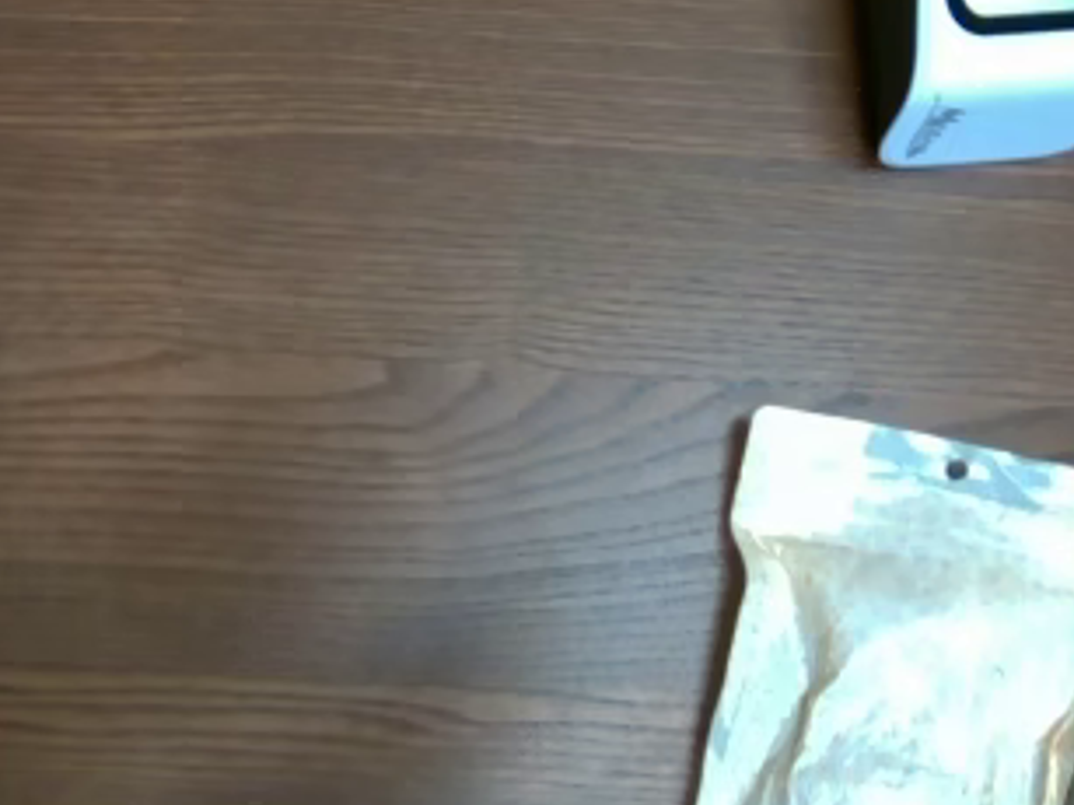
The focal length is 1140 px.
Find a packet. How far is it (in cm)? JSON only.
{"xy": [949, 561], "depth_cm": 41.9}
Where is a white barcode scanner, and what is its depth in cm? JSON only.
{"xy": [1012, 19], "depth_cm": 38.5}
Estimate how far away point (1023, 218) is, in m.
0.451
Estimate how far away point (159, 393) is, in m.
0.426
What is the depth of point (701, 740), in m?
0.434
